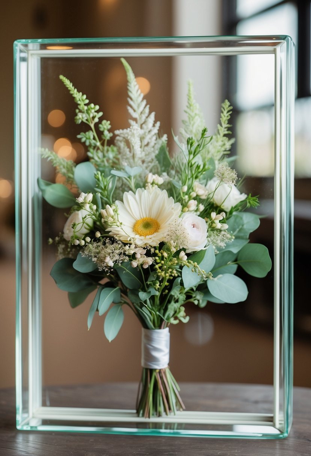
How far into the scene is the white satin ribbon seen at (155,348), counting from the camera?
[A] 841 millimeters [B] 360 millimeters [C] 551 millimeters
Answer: [A]
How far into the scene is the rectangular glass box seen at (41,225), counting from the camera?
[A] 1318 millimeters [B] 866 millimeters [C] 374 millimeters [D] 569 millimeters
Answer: [B]
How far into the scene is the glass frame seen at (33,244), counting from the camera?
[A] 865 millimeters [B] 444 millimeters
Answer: [A]
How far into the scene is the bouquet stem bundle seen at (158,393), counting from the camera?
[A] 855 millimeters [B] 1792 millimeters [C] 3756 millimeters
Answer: [A]
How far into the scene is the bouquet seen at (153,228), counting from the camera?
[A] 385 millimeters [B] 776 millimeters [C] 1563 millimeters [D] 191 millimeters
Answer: [B]
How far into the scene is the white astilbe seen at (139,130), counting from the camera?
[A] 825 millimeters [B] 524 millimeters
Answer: [A]
